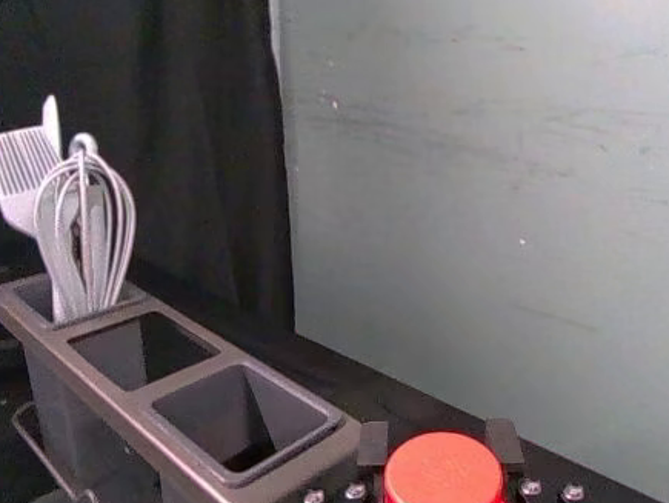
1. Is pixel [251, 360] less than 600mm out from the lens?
yes
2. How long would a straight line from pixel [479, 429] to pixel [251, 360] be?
approx. 271mm
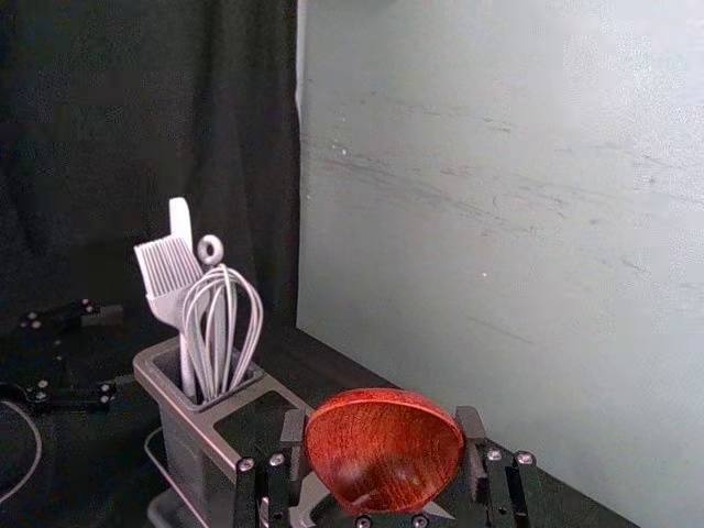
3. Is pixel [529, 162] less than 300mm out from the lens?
no
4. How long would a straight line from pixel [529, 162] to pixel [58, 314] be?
approx. 610mm
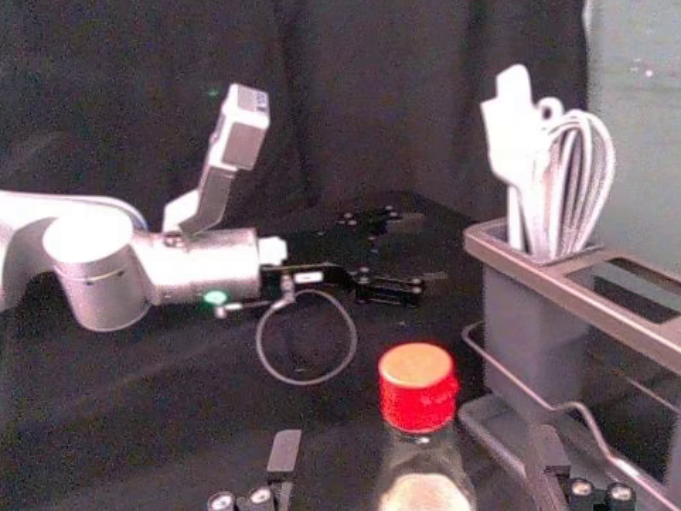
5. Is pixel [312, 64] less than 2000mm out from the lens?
yes
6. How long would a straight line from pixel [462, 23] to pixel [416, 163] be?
approx. 235mm
